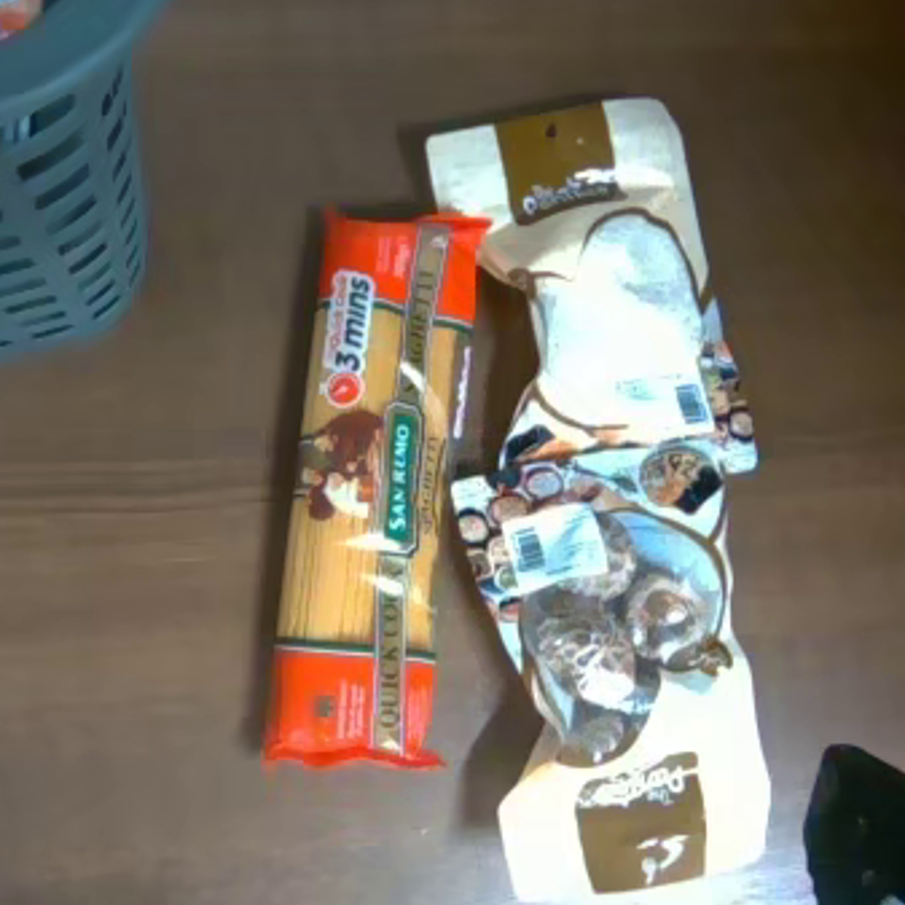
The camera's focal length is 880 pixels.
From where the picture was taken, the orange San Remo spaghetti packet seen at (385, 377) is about four hundred fifty-nine millimetres away.
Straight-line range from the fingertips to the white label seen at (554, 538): three hundred eighty-two millimetres.
